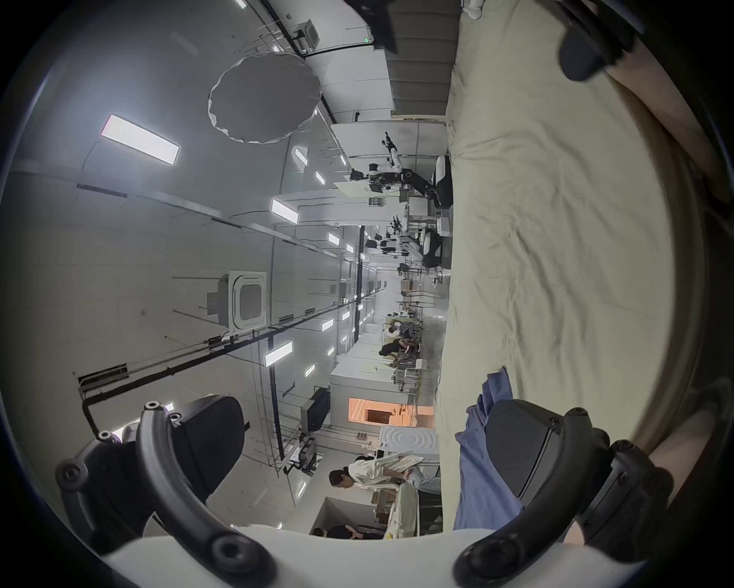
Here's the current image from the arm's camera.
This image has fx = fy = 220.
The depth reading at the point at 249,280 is 11.2 feet.
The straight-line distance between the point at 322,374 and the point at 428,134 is 30.8 feet.
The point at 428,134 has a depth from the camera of 8.4 feet.
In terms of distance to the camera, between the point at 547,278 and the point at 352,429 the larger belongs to the point at 352,429.
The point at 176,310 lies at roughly 11.7 feet from the camera.
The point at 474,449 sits 1.5 feet from the camera.
